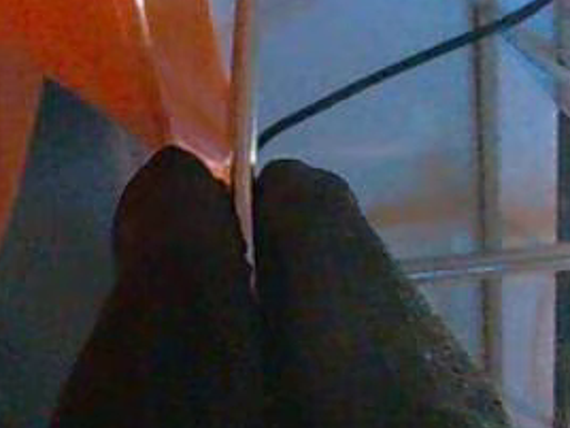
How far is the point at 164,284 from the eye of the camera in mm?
71

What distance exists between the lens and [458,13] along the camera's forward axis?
48.1 cm

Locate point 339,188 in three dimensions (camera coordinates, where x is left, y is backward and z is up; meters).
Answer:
(-0.005, -0.091, 0.003)

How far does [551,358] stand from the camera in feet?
2.00

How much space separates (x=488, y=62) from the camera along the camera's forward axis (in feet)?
1.62

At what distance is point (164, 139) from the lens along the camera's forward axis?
0.11 meters

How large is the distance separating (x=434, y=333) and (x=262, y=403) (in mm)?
16

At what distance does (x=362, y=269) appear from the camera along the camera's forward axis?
0.08m

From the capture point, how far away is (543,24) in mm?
476

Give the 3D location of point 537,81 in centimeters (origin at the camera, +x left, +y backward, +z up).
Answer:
(-13.9, -49.7, 7.4)

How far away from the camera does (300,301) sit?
0.07 meters

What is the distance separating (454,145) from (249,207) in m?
0.45

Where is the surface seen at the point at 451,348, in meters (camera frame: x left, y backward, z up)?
(-0.013, -0.073, -0.011)

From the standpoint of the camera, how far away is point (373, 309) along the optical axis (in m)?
0.07
